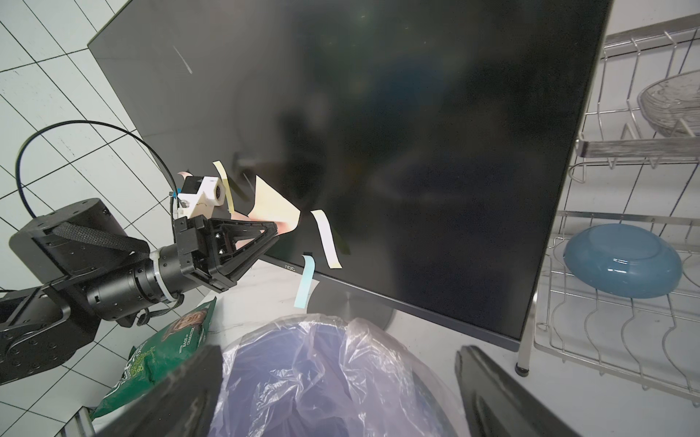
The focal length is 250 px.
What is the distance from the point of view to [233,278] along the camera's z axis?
0.28 m

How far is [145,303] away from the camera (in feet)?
0.85

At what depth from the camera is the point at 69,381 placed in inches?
22.34

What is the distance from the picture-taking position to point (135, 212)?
621 millimetres

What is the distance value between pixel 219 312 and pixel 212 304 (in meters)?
0.03

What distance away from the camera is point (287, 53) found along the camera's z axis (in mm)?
200

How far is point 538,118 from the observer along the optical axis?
140 millimetres

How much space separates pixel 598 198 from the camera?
44.1 centimetres

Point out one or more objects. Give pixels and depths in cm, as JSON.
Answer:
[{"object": "green snack bag", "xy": [159, 348], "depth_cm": 54.8}, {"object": "black monitor", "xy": [416, 132], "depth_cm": 18.0}, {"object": "purple liner", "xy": [322, 378], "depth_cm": 22.2}]

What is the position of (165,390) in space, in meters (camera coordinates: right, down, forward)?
(-0.050, 0.046, 0.070)

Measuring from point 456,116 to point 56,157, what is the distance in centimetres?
76.4

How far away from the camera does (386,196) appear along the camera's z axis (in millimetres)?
224

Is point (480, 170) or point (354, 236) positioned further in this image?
point (354, 236)

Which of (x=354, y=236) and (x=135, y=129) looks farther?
(x=135, y=129)

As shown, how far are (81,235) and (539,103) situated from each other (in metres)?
0.36

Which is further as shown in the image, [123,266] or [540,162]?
[123,266]

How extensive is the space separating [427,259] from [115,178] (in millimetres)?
729

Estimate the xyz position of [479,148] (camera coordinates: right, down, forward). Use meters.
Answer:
(0.094, -0.044, 0.164)
